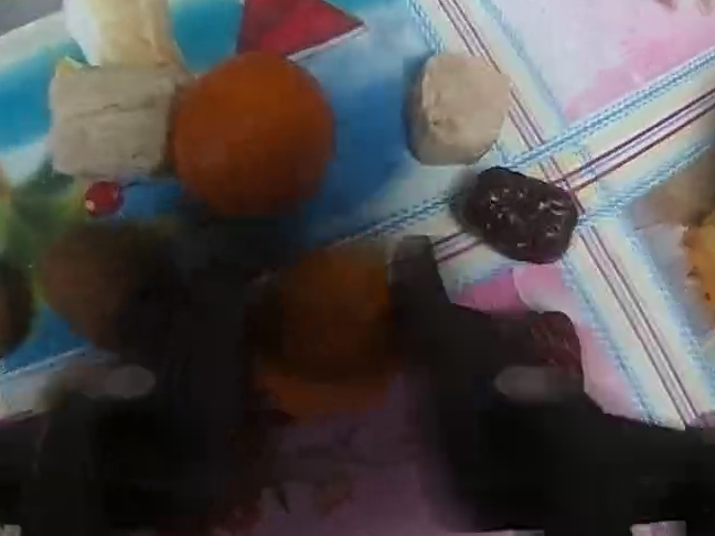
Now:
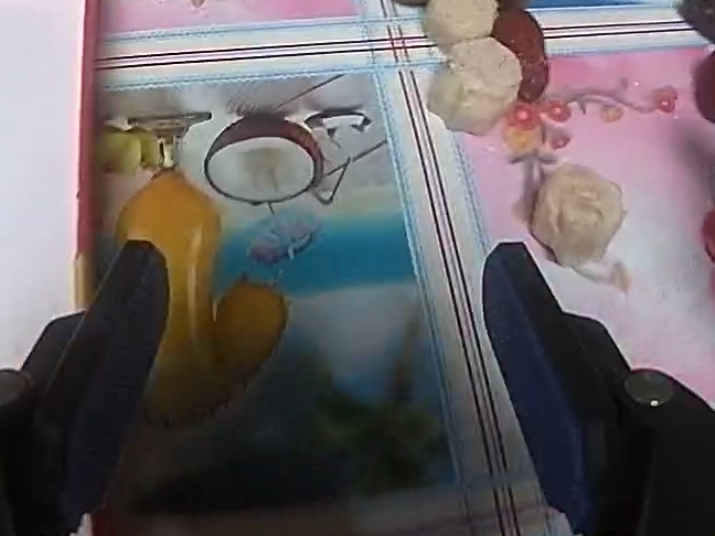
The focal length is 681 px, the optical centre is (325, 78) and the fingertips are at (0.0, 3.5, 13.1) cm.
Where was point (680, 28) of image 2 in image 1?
[457, 248]
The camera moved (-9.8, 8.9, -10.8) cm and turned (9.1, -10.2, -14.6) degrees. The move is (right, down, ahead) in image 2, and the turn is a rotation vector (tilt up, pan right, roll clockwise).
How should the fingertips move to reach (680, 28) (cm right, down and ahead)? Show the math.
In image 1: (457, 248)
Lens distortion: large, but it mostly cancels out here
Corrected for the turn = (457, 248) rotated by (-9.1, 10.2, 14.6) degrees = (531, 427)
Disparity in y = 427 − 28 = 399 px
Pixels from centre = 427 − 78 = 349 px
Depth = (focal length × move down − pixels from centre × move ahead) ÷ disparity = (681 × 8.9 − 349 × (-10.8)) ÷ 399 = (6060.9 − (-3769.2)) ÷ 399 = 9830.1 ÷ 399 = 24.6 cm
Right of the camera ≈ 14.2 cm
Down from the camera ≈ -2.0 cm
Offset = (right, down, depth) − fingertips = (14.2, -2.0, 24.6) − (0.0, 3.5, 13.1) = (14.2, -5.5, 11.5) cm
If I closed now, would that point be between the fingertips? no
